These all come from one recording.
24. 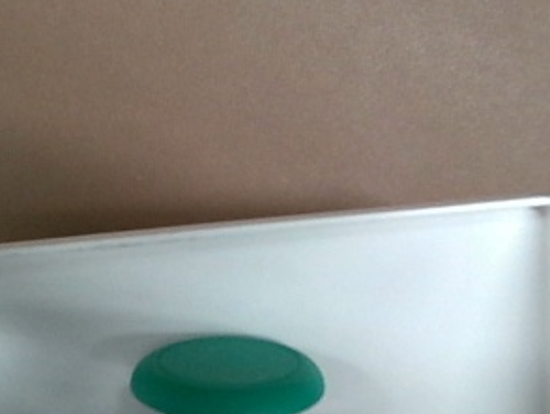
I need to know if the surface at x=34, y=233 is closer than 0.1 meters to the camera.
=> no
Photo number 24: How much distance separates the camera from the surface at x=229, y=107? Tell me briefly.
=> Around 0.234 meters.
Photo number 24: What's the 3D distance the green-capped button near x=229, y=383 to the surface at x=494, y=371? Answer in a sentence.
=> They're about 0.066 meters apart.
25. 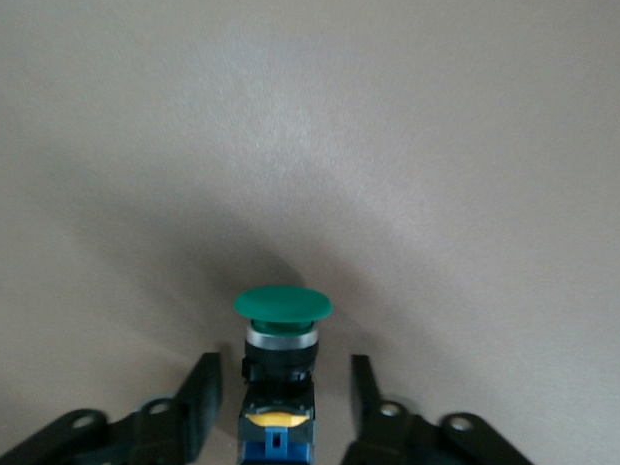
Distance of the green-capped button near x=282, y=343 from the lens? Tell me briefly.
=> 0.148 meters.
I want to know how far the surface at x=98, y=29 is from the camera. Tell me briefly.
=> Roughly 0.162 meters from the viewpoint.
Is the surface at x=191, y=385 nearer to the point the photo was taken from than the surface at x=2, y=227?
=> yes
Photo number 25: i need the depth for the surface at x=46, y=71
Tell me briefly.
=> 0.162 meters, roughly.
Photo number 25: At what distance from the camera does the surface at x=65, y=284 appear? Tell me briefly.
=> Roughly 0.168 meters.
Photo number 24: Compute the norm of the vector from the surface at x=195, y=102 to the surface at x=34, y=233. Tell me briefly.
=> 0.068 meters
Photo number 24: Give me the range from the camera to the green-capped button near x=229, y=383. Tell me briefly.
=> 0.146 meters from the camera.
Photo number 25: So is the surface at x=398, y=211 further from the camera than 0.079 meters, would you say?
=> yes
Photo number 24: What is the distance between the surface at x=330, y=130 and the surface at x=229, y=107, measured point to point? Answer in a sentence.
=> That's roughly 0.033 meters.
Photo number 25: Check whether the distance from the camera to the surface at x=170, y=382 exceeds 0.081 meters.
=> yes
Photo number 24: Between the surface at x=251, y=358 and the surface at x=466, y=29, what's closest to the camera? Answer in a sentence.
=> The nearer one is the surface at x=251, y=358.
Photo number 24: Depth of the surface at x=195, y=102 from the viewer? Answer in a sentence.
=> I'd estimate 0.234 meters.
